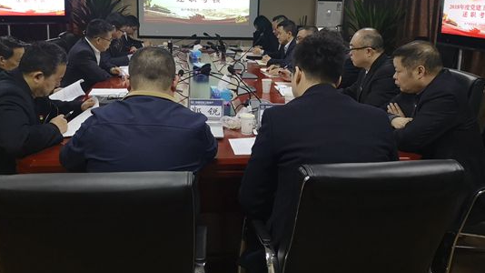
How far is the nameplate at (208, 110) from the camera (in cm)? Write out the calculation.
Edges: (188, 107), (223, 107)
True size ~ 19.5 cm
Apparent size = 223 - 188 = 35 px
Focal length ~ 430 px
Distance = focal length * true size / apparent size = 430 * 19.5 / 35 = 239.6 cm
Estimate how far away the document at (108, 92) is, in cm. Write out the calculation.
Edges: (89, 92), (127, 93)
True size ~ 28.5 cm
Apparent size = sqrt((127 - 89)**2 + (93 - 92)**2) = 38 px
Distance = focal length * true size / apparent size = 430 * 28.5 / 38 = 322.5 cm
